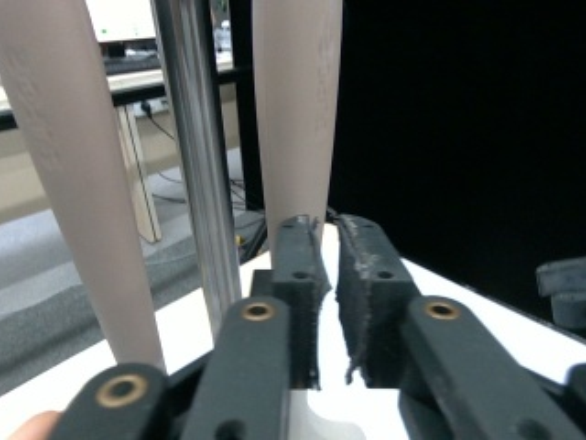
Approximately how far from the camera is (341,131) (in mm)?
1466

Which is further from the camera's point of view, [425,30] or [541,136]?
[425,30]

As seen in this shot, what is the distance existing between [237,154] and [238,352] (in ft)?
6.53

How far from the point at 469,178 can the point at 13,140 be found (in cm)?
149.9

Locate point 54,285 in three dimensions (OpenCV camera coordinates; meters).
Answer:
(-1.007, 0.274, 1.662)

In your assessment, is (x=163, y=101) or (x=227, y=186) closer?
(x=227, y=186)

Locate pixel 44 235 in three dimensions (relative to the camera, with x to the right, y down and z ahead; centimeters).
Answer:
(-125.9, 7.9, 200.2)

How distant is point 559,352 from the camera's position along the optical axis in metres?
0.46

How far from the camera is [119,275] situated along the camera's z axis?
0.11 m

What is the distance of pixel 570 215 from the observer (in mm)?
1014

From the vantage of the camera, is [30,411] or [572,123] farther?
[572,123]

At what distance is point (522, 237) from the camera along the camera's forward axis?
44.04 inches

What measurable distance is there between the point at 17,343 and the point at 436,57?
164.3 centimetres

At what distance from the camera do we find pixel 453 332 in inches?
2.55

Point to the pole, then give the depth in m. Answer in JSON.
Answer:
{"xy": [198, 156], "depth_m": 0.146}

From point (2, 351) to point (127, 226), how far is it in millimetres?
1623

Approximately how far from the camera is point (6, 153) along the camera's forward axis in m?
1.35

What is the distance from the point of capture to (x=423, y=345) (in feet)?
0.21
